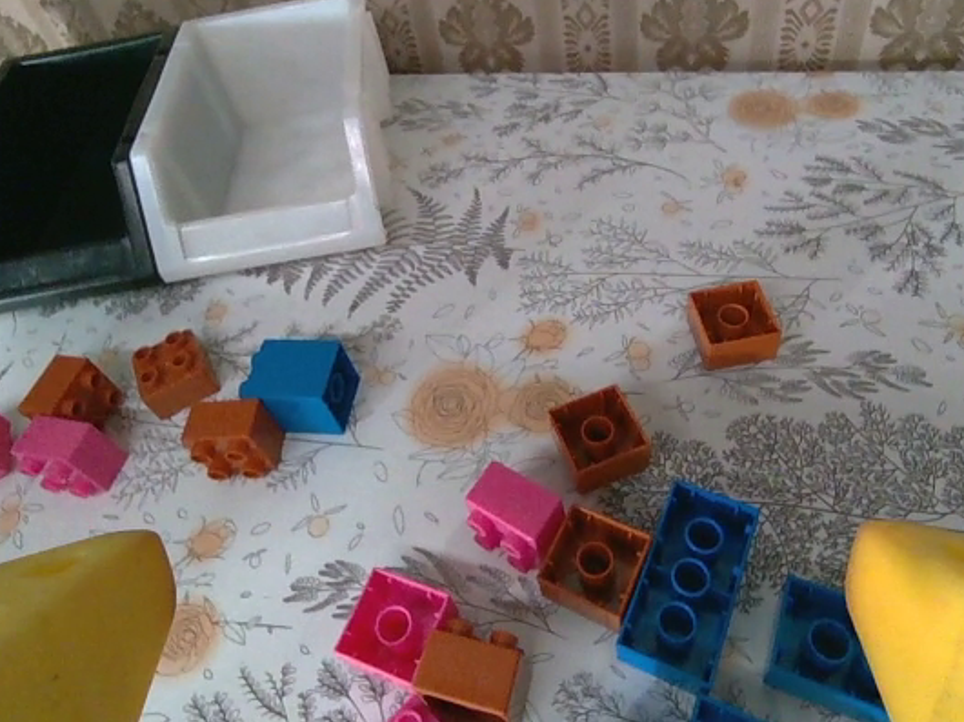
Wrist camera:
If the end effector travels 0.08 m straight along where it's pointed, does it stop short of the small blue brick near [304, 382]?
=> yes
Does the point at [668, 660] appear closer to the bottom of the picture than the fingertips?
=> Yes.
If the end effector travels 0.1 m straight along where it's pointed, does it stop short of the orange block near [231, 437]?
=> yes
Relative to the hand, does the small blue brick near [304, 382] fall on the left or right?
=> That's left.
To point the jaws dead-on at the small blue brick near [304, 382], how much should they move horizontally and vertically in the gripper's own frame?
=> It's 8.6 cm to the left and 9.5 cm down in the gripper's frame.
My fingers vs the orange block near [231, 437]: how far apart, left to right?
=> 11.3 cm to the left, more or less.
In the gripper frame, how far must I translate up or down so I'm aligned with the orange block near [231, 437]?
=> The gripper's vertical error to the orange block near [231, 437], expressed in its own frame, is 10.9 cm down.
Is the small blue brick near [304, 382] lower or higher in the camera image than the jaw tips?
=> In the camera image, the small blue brick near [304, 382] appears higher than the jaw tips.
